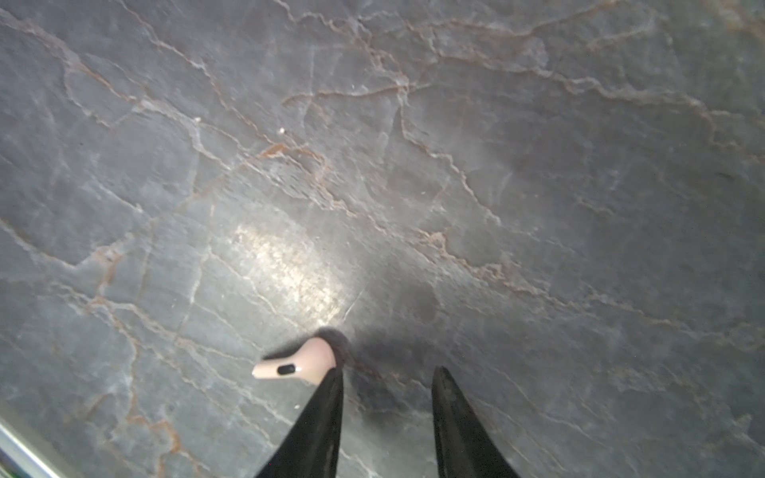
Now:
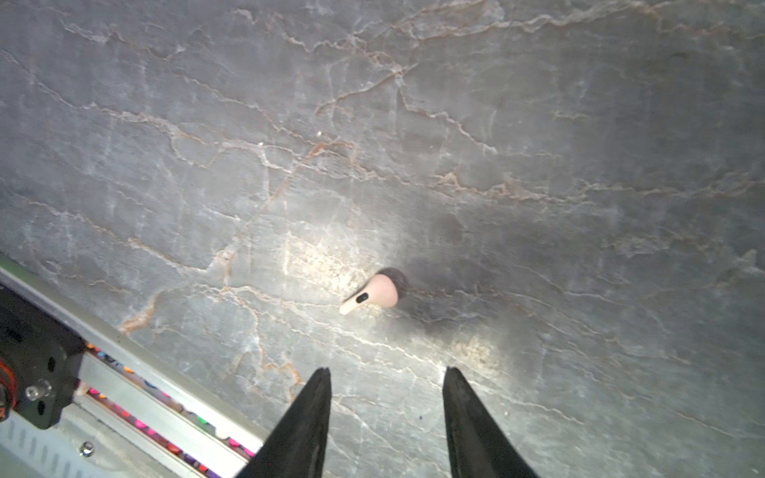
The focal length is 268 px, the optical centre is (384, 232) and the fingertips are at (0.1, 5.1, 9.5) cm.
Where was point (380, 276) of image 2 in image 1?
[319, 340]
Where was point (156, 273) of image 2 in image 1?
[1, 251]
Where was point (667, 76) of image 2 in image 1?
[707, 195]
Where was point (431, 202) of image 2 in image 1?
[406, 262]
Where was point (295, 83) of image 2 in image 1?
[265, 55]
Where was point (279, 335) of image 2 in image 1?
[162, 381]
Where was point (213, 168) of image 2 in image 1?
[119, 130]
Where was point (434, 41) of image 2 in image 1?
[457, 64]
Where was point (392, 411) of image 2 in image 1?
out of view
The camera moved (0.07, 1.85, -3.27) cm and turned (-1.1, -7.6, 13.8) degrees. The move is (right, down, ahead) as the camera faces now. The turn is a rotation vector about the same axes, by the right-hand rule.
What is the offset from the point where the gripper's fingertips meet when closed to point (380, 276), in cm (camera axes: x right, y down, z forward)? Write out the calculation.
Match in image 1: (319, 340)
Lens distortion: small
Corrected for the turn = (319, 340) rotated by (1.1, 7.6, -13.8) degrees = (382, 340)
Shift in y = 340 - 276 = 64 px
Pixels from centre = 340 - 232 = 108 px
Depth = (focal length × move down - pixels from centre × move ahead) / shift = (268 × 1.85 - 108 × (-3.27)) / 64 = (495.8 - (-353.16)) / 64 = 848.96 / 64 = 13.3 cm
Right of the camera ≈ -0.2 cm
Down from the camera ≈ 2.0 cm
From the fingertips = (right, down, depth) - fingertips = (-0.2, 2.0, 13.3) - (0.1, 5.1, 9.5) = (-0.3, -3.1, 3.8) cm
Between the fingers? no
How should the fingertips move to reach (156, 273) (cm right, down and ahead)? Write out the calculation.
Match in image 1: (1, 251)
Lens distortion: small
Corrected for the turn = (1, 251) rotated by (1.1, 7.6, -13.8) degrees = (105, 316)
Shift in x = 105 - 156 = -51 px
Pixels from centre = 105 - 384 = -279 px
Depth = (focal length × move right - pixels from centre × move ahead) / shift = (268 × 0.07 - (-279) × (-3.27)) / (-51) = (18.76 - 912.33) / (-51) = -893.57 / (-51) = 17.5 cm
Right of the camera ≈ -14.9 cm
Down from the camera ≈ 2.5 cm
From the fingertips = (right, down, depth) - fingertips = (-14.9, 2.5, 17.5) - (0.1, 5.1, 9.5) = (-15.0, -2.6, 8.0) cm
Between the fingers? no
